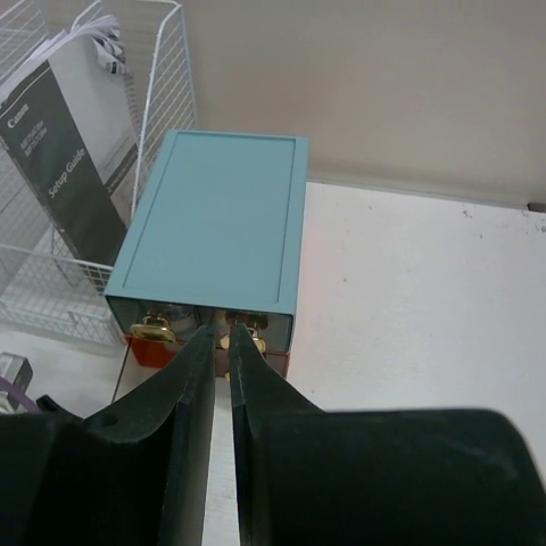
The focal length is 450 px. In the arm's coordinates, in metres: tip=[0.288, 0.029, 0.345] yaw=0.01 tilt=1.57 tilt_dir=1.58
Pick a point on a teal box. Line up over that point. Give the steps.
Teal box: at (209, 255)
Where the gripper would land: (246, 532)
Gap right in the picture ≈ -0.025 m
Gap up in the picture ≈ 0.192 m
Picture right, in the arm's axes = (cos(yaw), sin(yaw)) = (cos(0.01), sin(0.01)) = (1.000, 0.010)
Picture up, in the arm's axes = (-sin(yaw), cos(yaw)) = (-0.010, 1.000)
Move = gap right × picture right + gap up × picture up = -0.025 × (1.000, 0.010) + 0.192 × (-0.010, 1.000) = (-0.027, 0.192) m
New position = tip + move = (0.288, 0.029) + (-0.027, 0.192) = (0.261, 0.221) m
Length of the move = √((-0.027)² + 0.192²) = 0.194 m
Lined up to begin with (within 0.02 m)? 0.194 ≥ 0.02, so no
